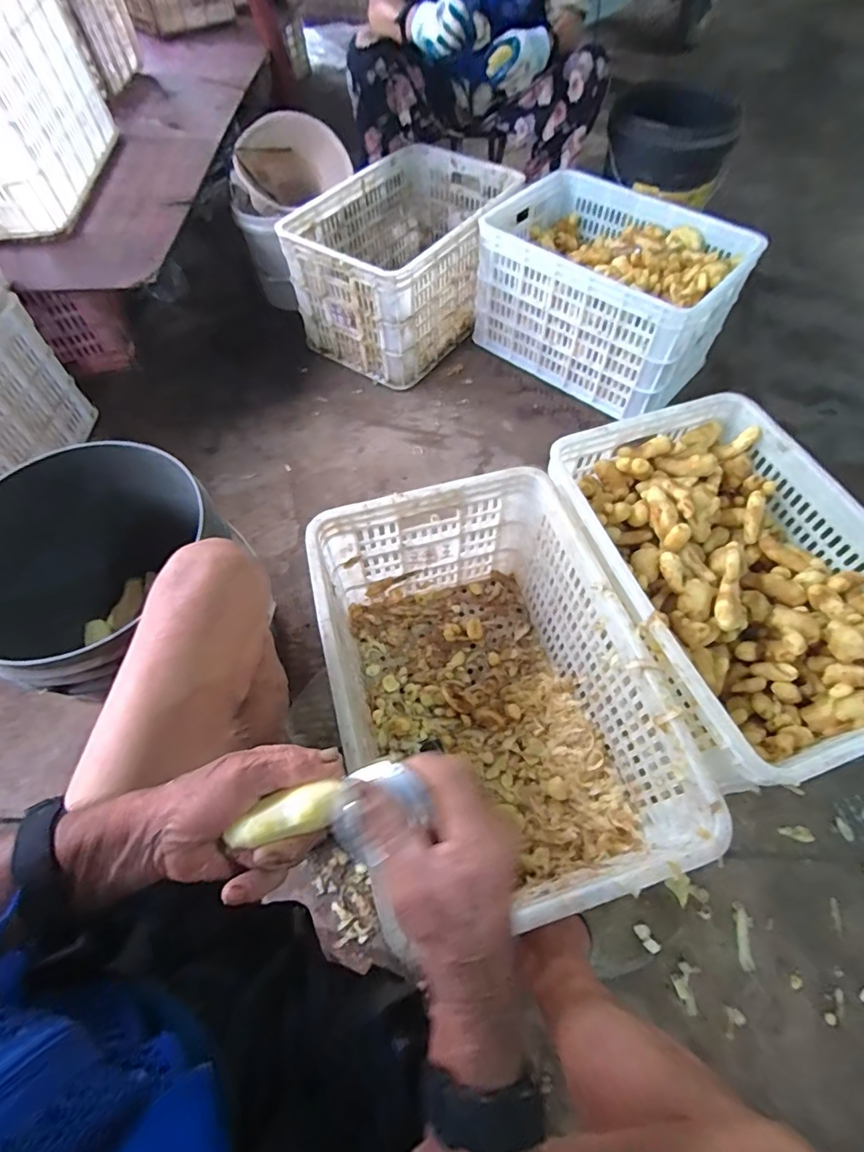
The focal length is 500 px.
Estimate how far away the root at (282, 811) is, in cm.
32.4
